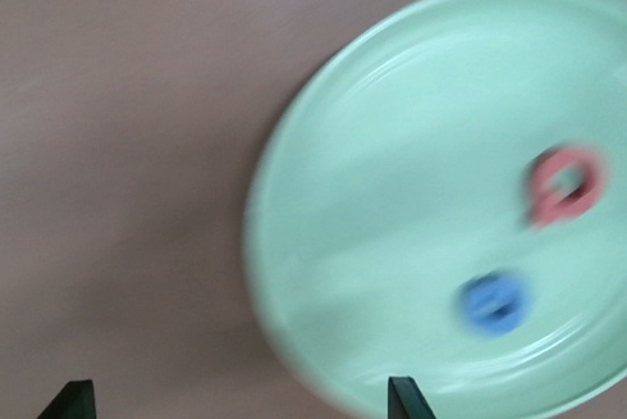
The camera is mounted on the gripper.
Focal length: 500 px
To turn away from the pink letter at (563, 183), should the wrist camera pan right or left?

left

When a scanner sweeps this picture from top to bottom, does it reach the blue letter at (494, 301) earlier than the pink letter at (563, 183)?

no

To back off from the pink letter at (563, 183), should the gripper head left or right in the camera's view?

left

